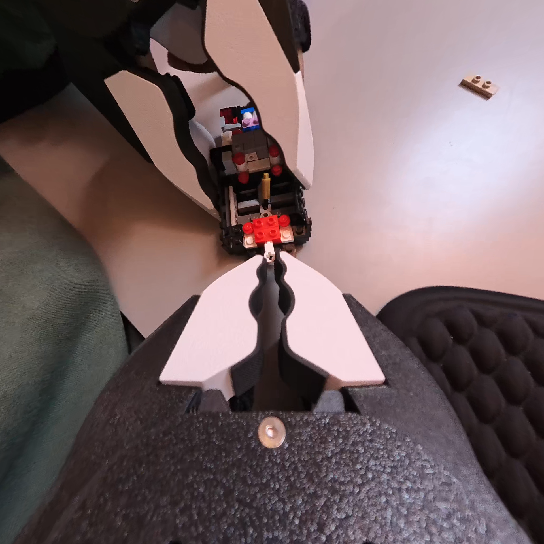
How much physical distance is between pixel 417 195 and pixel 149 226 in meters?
0.20

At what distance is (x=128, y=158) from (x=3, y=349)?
0.17 metres

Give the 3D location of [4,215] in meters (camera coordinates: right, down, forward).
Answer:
(-0.168, -0.036, 0.143)

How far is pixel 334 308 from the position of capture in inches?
3.48

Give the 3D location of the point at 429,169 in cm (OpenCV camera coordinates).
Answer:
(10.9, -7.0, 15.7)

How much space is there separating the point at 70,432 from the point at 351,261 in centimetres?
18.1

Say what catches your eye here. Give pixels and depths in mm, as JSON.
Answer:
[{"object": "white table", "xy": [427, 176], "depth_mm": 157}]

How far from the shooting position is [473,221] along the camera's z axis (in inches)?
5.70

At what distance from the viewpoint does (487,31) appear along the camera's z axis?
7.00 inches

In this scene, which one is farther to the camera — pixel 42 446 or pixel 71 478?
pixel 42 446

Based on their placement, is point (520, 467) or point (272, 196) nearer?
point (520, 467)

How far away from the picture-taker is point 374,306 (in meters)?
0.14

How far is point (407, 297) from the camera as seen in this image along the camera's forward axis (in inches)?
5.16

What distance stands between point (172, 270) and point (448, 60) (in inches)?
10.45

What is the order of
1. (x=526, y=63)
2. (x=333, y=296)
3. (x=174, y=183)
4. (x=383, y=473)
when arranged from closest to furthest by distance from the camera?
(x=383, y=473) → (x=333, y=296) → (x=174, y=183) → (x=526, y=63)

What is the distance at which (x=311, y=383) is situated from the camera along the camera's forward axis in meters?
0.07

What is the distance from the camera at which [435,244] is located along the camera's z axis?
145mm

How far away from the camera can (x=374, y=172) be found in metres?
0.16
